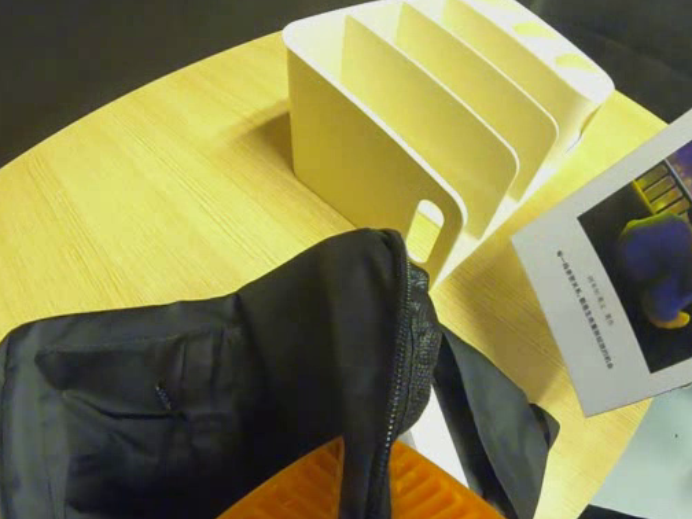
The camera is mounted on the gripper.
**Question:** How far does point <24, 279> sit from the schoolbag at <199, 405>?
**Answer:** 0.277 meters.

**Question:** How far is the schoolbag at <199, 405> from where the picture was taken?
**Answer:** 0.309 meters.

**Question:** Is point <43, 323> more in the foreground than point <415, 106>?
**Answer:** Yep.

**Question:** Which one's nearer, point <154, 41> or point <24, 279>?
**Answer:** Point <24, 279>.

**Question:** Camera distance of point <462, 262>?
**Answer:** 0.450 meters.

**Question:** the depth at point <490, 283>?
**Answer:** 0.441 meters.

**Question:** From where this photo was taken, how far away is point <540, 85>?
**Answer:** 0.449 meters.

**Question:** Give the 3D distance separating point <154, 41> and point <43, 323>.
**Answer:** 0.453 meters.

